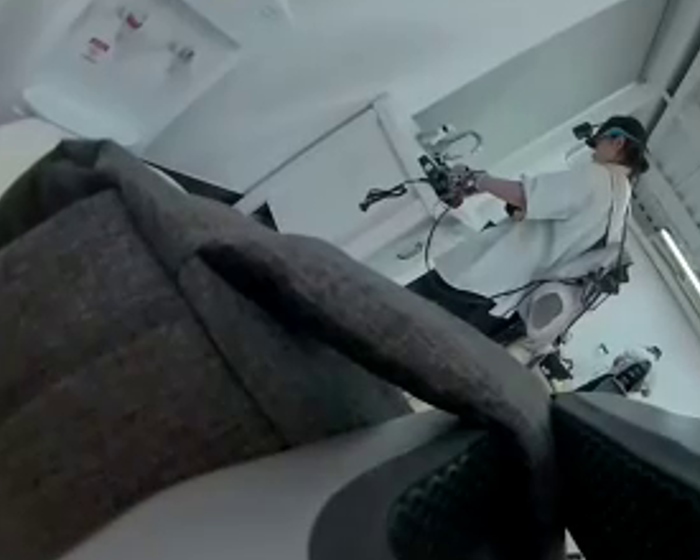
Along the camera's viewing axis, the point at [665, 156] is 3.00 m out.
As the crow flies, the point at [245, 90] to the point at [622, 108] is 2.91 m.
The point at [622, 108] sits 2.38 m from the camera.
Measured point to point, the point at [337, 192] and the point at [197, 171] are 0.49 m apart.
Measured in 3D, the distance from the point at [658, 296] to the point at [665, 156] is 1.81 m.
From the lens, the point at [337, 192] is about 1.41 m away.
